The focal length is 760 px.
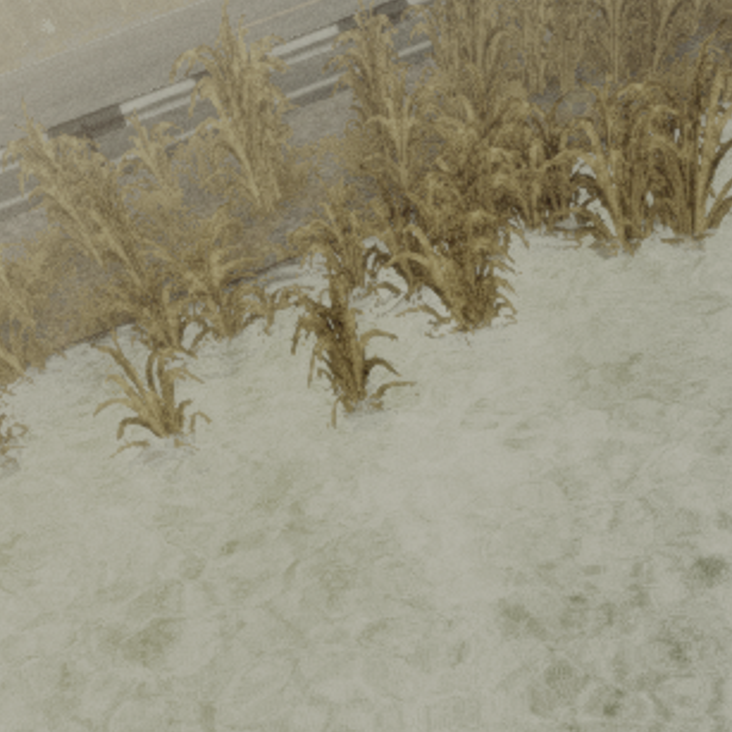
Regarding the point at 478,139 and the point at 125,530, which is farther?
the point at 478,139

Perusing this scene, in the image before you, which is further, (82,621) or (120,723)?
(82,621)

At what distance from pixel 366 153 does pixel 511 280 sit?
2212mm

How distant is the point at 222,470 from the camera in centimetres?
680

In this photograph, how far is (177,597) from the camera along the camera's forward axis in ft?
19.0

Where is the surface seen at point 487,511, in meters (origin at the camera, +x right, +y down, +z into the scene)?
(0.91, 1.13, 5.80)

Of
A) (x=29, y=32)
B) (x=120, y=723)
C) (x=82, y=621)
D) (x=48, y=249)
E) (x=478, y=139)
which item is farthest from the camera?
(x=29, y=32)

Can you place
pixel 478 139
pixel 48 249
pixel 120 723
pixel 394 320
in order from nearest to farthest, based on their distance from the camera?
pixel 120 723 < pixel 478 139 < pixel 394 320 < pixel 48 249

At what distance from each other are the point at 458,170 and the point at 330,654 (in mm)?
4286

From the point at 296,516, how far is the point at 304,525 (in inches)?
5.2

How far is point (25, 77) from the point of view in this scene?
1509 centimetres

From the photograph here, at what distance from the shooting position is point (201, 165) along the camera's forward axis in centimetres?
904

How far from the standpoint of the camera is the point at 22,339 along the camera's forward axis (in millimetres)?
7963

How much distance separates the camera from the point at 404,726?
183 inches

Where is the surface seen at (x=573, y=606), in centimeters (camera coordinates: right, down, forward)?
(135, 160, 497)

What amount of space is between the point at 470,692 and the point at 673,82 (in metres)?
6.74

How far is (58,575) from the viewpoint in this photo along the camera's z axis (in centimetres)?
623

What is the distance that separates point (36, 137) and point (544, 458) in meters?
6.14

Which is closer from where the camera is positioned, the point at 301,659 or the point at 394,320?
the point at 301,659

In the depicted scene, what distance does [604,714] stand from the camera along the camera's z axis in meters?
4.39

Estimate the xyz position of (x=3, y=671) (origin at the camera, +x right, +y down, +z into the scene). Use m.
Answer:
(-2.82, 2.37, 5.59)

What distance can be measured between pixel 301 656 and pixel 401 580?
2.97 feet

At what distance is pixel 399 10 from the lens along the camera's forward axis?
10.5 meters
